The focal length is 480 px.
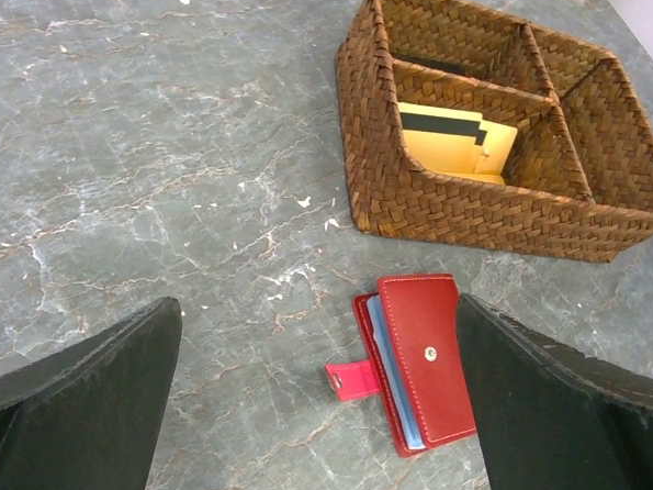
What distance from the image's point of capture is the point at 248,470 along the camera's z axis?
9.85 inches

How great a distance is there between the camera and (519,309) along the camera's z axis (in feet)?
1.206

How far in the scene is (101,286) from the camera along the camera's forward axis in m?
0.265

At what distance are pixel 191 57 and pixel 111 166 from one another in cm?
11.8

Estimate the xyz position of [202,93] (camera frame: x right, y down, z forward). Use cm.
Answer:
(-9.2, -11.2, 35.2)

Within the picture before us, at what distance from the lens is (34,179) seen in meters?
0.278

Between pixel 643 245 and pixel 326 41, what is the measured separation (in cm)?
36.1

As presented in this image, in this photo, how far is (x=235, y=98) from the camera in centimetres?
36.0

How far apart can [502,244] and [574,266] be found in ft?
0.292

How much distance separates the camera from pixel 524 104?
0.370 meters

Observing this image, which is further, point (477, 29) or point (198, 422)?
point (477, 29)

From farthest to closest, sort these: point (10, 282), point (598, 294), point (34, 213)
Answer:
point (598, 294), point (34, 213), point (10, 282)

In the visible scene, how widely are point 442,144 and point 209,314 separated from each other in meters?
0.222

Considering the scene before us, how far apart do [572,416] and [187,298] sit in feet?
0.772

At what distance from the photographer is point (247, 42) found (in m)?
0.391

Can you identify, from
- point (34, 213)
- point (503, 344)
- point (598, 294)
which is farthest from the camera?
point (598, 294)

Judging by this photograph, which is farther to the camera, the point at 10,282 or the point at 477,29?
the point at 477,29

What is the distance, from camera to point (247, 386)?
0.885 ft

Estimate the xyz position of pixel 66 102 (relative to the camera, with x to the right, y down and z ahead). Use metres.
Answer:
(-0.171, -0.093, 0.309)

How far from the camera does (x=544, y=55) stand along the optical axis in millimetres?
446

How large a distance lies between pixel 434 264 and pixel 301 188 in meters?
0.114

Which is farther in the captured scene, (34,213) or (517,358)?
(34,213)

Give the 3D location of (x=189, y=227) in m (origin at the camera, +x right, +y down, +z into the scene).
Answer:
(-0.087, -0.011, 0.300)
